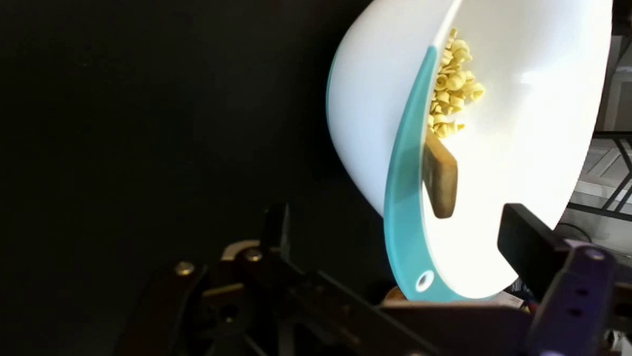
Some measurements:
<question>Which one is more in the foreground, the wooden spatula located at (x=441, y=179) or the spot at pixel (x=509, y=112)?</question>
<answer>the wooden spatula located at (x=441, y=179)</answer>
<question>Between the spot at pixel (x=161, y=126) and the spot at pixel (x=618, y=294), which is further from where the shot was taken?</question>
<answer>the spot at pixel (x=161, y=126)</answer>
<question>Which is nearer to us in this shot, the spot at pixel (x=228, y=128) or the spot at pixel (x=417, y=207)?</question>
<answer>the spot at pixel (x=417, y=207)</answer>
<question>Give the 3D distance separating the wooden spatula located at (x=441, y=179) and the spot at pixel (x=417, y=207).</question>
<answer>~2.3 inches</answer>
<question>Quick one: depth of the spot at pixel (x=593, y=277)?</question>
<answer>~3.8 inches</answer>
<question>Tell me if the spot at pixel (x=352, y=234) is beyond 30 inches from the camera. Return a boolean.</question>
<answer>false</answer>
